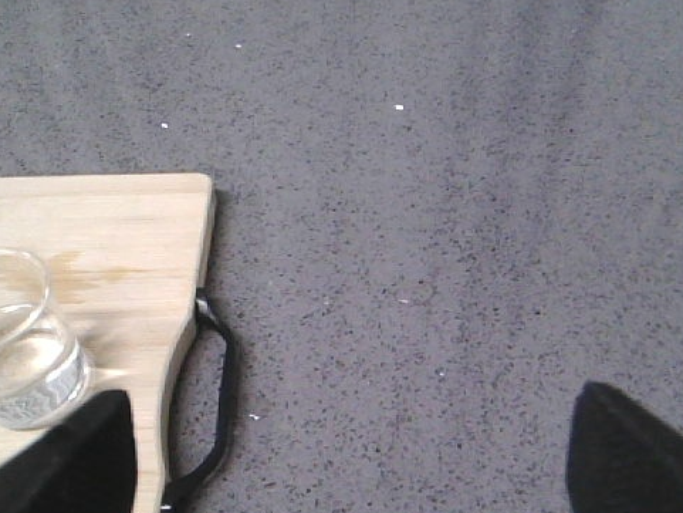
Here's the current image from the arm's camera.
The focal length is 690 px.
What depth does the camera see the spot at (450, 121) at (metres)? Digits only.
0.451
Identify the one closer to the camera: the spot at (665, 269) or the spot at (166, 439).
spot at (166, 439)
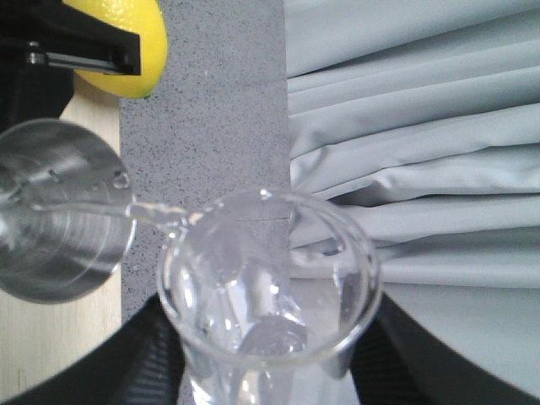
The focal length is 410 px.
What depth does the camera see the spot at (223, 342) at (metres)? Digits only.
0.126
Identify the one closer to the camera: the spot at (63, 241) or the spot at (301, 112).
spot at (63, 241)
